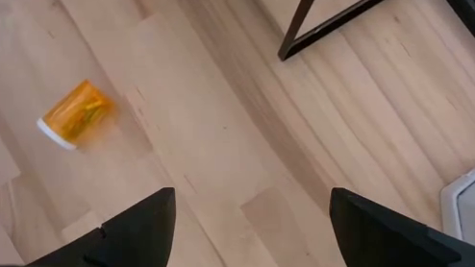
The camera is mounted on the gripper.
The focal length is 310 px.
**Question:** To measure how far the white cap located at (42, 126) is from the gripper, holding the tape's zero end at the gripper, which way would the tape run as seen from the camera, right or left?
**Answer:** Left

**Question:** One statement says the small orange bottle located at (86, 106) is right of the image centre; another says it is left. Which should be rejected, the second or the first?
**Answer:** The first

